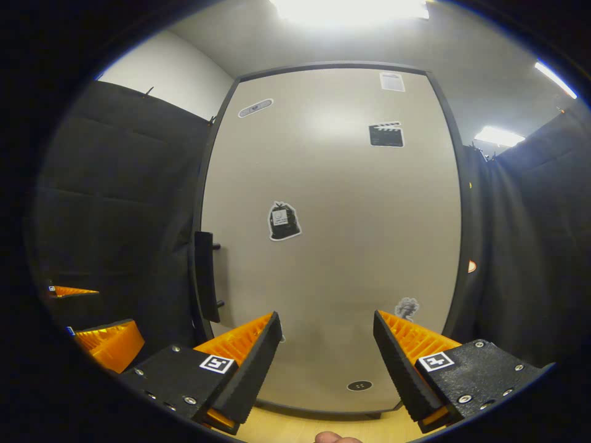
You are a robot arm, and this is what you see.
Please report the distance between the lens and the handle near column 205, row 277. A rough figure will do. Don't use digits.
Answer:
Twenty-six centimetres
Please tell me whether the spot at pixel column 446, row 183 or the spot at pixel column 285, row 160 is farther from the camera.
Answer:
The spot at pixel column 285, row 160
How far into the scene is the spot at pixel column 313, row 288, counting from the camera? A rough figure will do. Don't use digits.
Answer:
Twenty-four centimetres
